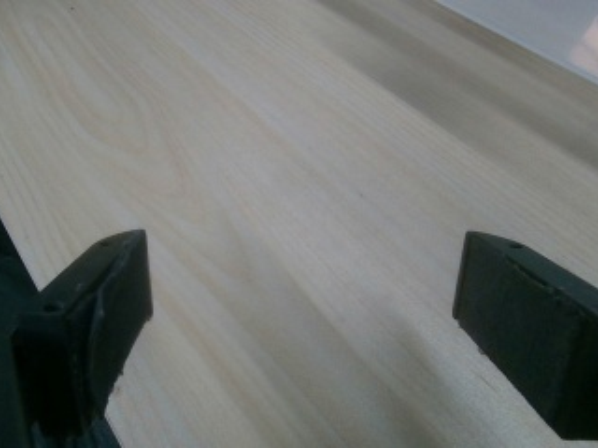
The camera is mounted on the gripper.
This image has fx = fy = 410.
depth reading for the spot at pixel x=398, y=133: 0.16 m
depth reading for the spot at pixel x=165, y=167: 0.16 m
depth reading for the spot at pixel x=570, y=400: 0.07 m
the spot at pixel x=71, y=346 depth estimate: 0.06 m
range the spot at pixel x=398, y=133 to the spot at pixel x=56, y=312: 0.14 m
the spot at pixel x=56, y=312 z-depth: 0.06 m
